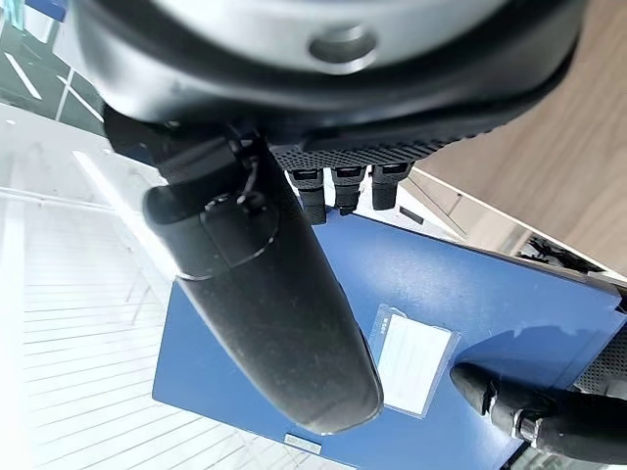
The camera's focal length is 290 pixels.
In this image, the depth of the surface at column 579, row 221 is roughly 32 centimeters.
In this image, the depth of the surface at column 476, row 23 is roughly 4 centimeters.
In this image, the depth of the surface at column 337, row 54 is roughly 4 centimeters.
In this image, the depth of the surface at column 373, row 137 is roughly 6 centimeters.
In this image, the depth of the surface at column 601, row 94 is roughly 30 centimeters.
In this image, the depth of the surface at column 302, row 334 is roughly 7 centimeters.
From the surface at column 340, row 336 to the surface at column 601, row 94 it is 41 centimeters.
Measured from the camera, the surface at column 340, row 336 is 8 centimeters away.
